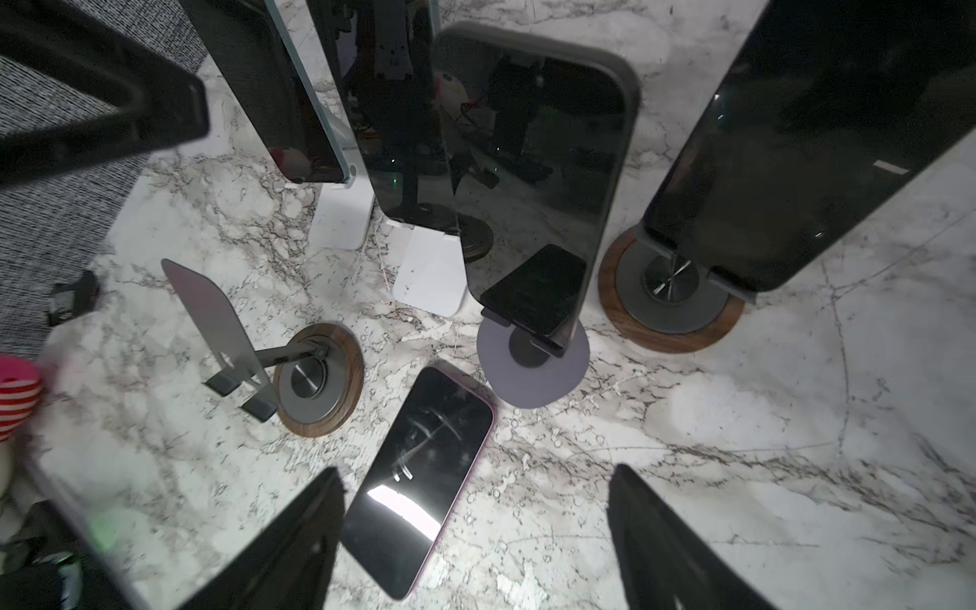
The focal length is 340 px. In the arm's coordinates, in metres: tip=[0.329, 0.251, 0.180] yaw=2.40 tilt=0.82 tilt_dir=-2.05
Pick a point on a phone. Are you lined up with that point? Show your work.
Phone: pixel (432, 446)
Going straight down, the gripper lands at: (537, 445)
Offset right in the picture ≈ -0.080 m
Offset up in the picture ≈ -0.001 m
Picture right, in the arm's axes = (cos(yaw), sin(yaw)) = (cos(2.40), sin(2.40)) = (-0.737, 0.675)
Picture up, in the arm's axes = (-sin(yaw), cos(yaw)) = (-0.675, -0.737)
Move = offset right × picture right + offset up × picture up = -0.080 × (-0.737, 0.675) + (-0.001) × (-0.675, -0.737) = (0.060, -0.053) m
New position = tip + move = (0.329, 0.251) + (0.060, -0.053) = (0.389, 0.198) m
Distance to move = √(0.060² + (-0.053)²) = 0.080 m
Lined up (within 0.02 m)? 0.080 ≥ 0.02, so no
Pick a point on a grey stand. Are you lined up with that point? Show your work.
Grey stand: pixel (313, 359)
Going straight down, the gripper lands at: (537, 445)
Offset right in the picture ≈ -0.195 m
Offset up in the picture ≈ 0.064 m
Picture right, in the arm's axes = (cos(yaw), sin(yaw)) = (cos(2.40), sin(2.40)) = (-0.737, 0.675)
Picture up, in the arm's axes = (-sin(yaw), cos(yaw)) = (-0.675, -0.737)
Move = offset right × picture right + offset up × picture up = -0.195 × (-0.737, 0.675) + 0.064 × (-0.675, -0.737) = (0.101, -0.179) m
New position = tip + move = (0.329, 0.251) + (0.101, -0.179) = (0.430, 0.072) m
Distance to move = √(0.101² + (-0.179)²) = 0.206 m
Lined up (within 0.02 m)? 0.206 ≥ 0.02, so no
